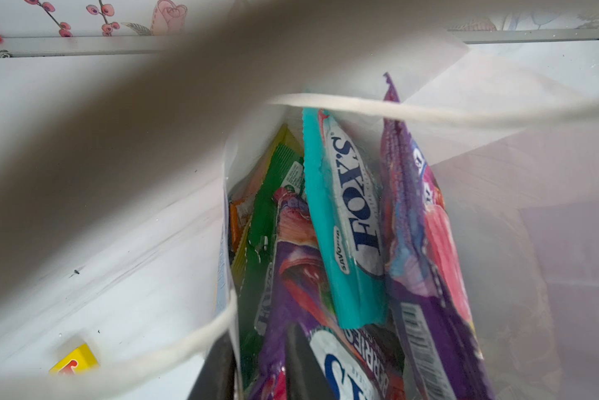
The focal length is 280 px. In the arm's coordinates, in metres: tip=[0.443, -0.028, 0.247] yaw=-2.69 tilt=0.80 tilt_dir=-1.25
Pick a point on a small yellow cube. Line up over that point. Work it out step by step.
Small yellow cube: at (80, 361)
Spot straight below the gripper: (250, 329)
Error right in the picture ≈ -0.140 m
Error up in the picture ≈ -0.048 m
Picture right, in the arm's axes = (cos(yaw), sin(yaw)) = (cos(-2.69), sin(-2.69)) = (-0.900, -0.436)
Picture up, in the arm's axes = (-sin(yaw), cos(yaw)) = (0.436, -0.900)
Move = error right × picture right + error up × picture up = -0.140 × (-0.900, -0.436) + (-0.048) × (0.436, -0.900) = (0.105, 0.104) m
New position = tip + move = (0.443, -0.028) + (0.105, 0.104) = (0.548, 0.076) m
Distance to move = √(0.105² + 0.104²) = 0.148 m
Lined up to begin with (within 0.02 m)? 0.148 ≥ 0.02, so no
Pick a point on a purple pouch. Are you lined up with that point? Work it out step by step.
Purple pouch: at (361, 365)
Spot straight below the gripper: (250, 329)
Error right in the picture ≈ 0.051 m
Error up in the picture ≈ -0.016 m
Picture right, in the arm's axes = (cos(yaw), sin(yaw)) = (cos(-2.69), sin(-2.69)) = (-0.900, -0.436)
Picture up, in the arm's axes = (-sin(yaw), cos(yaw)) = (0.436, -0.900)
Move = error right × picture right + error up × picture up = 0.051 × (-0.900, -0.436) + (-0.016) × (0.436, -0.900) = (-0.053, -0.008) m
New position = tip + move = (0.443, -0.028) + (-0.053, -0.008) = (0.390, -0.036) m
Distance to move = √((-0.053)² + (-0.008)²) = 0.054 m
Lined up (within 0.02 m)? 0.054 ≥ 0.02, so no
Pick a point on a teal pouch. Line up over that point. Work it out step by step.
Teal pouch: at (342, 192)
Spot straight below the gripper: (250, 329)
Error right in the picture ≈ 0.052 m
Error up in the picture ≈ 0.061 m
Picture right, in the arm's axes = (cos(yaw), sin(yaw)) = (cos(-2.69), sin(-2.69)) = (-0.900, -0.436)
Picture up, in the arm's axes = (-sin(yaw), cos(yaw)) = (0.436, -0.900)
Move = error right × picture right + error up × picture up = 0.052 × (-0.900, -0.436) + 0.061 × (0.436, -0.900) = (-0.020, -0.078) m
New position = tip + move = (0.443, -0.028) + (-0.020, -0.078) = (0.423, -0.106) m
Distance to move = √((-0.020)² + (-0.078)²) = 0.081 m
Lined up to begin with (within 0.02 m)? 0.081 ≥ 0.02, so no
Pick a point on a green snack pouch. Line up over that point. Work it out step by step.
Green snack pouch: at (286, 168)
Spot straight below the gripper: (250, 329)
Error right in the picture ≈ 0.033 m
Error up in the picture ≈ 0.093 m
Picture right, in the arm's axes = (cos(yaw), sin(yaw)) = (cos(-2.69), sin(-2.69)) = (-0.900, -0.436)
Picture up, in the arm's axes = (-sin(yaw), cos(yaw)) = (0.436, -0.900)
Move = error right × picture right + error up × picture up = 0.033 × (-0.900, -0.436) + 0.093 × (0.436, -0.900) = (0.011, -0.098) m
New position = tip + move = (0.443, -0.028) + (0.011, -0.098) = (0.454, -0.126) m
Distance to move = √(0.011² + (-0.098)²) = 0.099 m
Lined up to begin with (within 0.02 m)? 0.099 ≥ 0.02, so no
